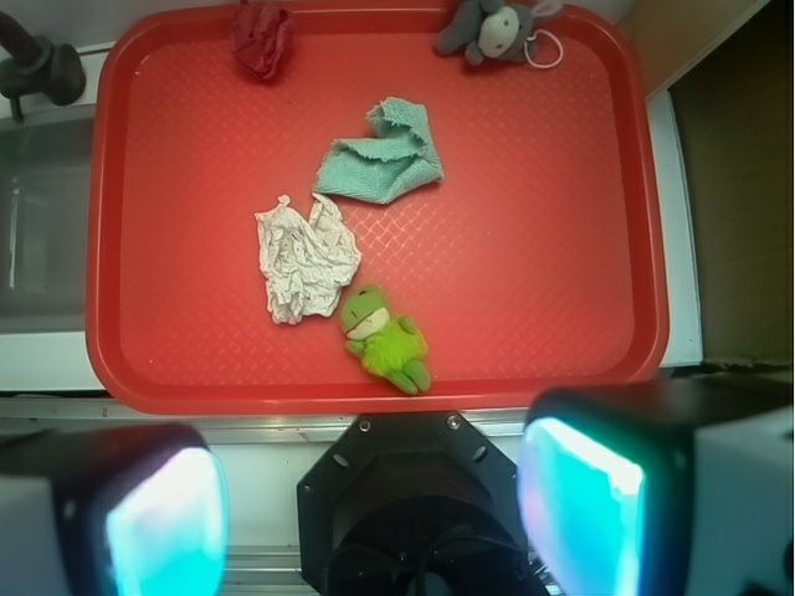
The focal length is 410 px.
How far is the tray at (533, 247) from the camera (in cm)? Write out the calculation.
Actual size ≈ 40.8 cm
Opposite edges: (91, 210), (656, 202)
Apparent size = √((656 − 91)² + (210 − 202)²) = 565 px
Distance from the camera = focal length × actual size / apparent size = 410 × 40.8 / 565 = 29.6 cm
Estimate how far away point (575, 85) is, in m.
0.31
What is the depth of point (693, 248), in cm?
30.6
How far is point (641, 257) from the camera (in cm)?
29.1
